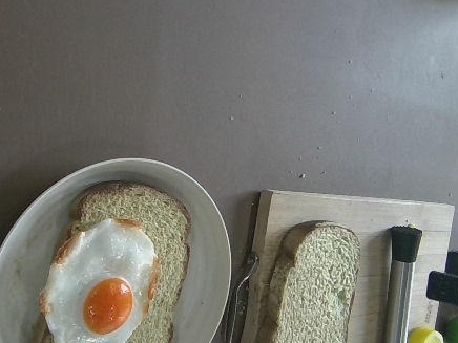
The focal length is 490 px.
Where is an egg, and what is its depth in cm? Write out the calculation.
Position in the image: (96, 298)
Edges: (45, 317), (157, 261)
Size in the image = √((157 − 45)² + (317 − 261)²) = 125 px
Actual size ≈ 8.8 cm
Distance from the camera = focal length × actual size / size in the image = 490 × 8.8 / 125 = 34.5 cm
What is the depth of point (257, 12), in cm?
43.7
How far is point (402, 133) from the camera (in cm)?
57.7
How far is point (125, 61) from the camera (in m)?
0.37
